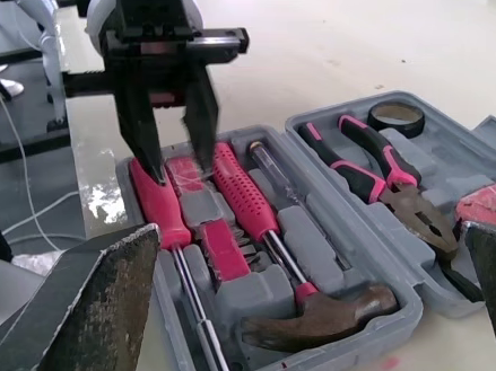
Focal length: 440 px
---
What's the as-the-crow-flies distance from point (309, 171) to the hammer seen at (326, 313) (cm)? The distance separating point (309, 171) and the hammer seen at (326, 313) is roughly 11.2 cm.
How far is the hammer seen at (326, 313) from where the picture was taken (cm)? The camera is separated from the hammer seen at (326, 313) by 21.2 cm.
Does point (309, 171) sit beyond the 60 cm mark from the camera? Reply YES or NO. NO.
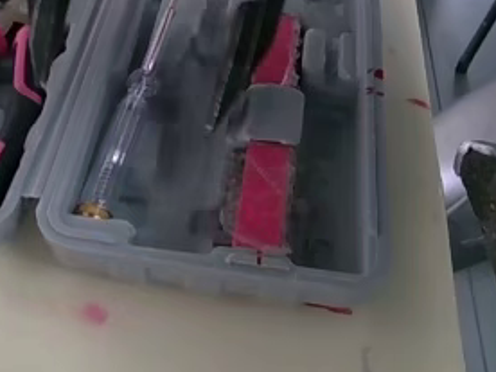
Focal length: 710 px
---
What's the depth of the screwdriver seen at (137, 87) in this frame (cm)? In this image, the depth of the screwdriver seen at (137, 87) is roughly 27.7 cm.
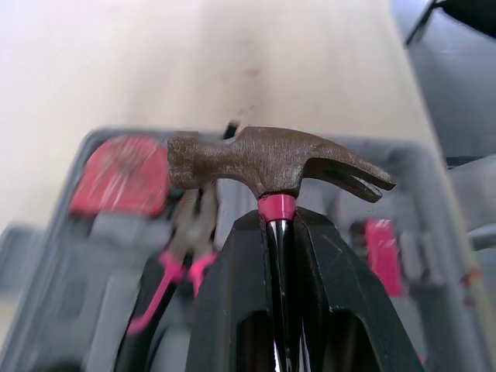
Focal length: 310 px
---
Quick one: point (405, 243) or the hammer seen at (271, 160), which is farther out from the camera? Of the hammer seen at (271, 160) and point (405, 243), the one sitting further away is point (405, 243).
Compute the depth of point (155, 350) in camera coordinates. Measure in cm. The z-distance from the camera to point (155, 350) is 15.9 cm.
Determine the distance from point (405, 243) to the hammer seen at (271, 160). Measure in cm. The hammer seen at (271, 160) lies at a distance from point (405, 243) of about 13.3 cm.
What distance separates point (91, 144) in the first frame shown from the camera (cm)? The depth of point (91, 144) in the first frame shown is 38.2 cm.
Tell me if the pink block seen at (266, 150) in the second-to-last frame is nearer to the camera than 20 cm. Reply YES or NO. NO.
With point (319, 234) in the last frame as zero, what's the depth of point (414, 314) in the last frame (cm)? With point (319, 234) in the last frame set to zero depth, point (414, 314) in the last frame sits at 8.7 cm.
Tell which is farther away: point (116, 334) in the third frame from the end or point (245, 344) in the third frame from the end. Between point (116, 334) in the third frame from the end and point (245, 344) in the third frame from the end, the one lying at greater depth is point (245, 344) in the third frame from the end.
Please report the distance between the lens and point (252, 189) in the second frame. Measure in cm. The picture puts point (252, 189) in the second frame at a depth of 24.9 cm.
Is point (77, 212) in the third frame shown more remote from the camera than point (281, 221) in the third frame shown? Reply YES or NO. YES.
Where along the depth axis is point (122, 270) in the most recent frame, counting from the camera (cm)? From the lens, point (122, 270) in the most recent frame is about 17.9 cm away.
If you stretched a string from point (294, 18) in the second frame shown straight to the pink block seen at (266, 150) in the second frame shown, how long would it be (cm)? The straight-line distance between point (294, 18) in the second frame shown and the pink block seen at (266, 150) in the second frame shown is 7.8 cm.
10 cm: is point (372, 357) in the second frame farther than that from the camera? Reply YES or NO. YES.
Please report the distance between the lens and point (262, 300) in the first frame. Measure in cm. Relative to the camera, point (262, 300) in the first frame sits at a depth of 22.3 cm.
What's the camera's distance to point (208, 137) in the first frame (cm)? From the lens, point (208, 137) in the first frame is about 23.4 cm away.
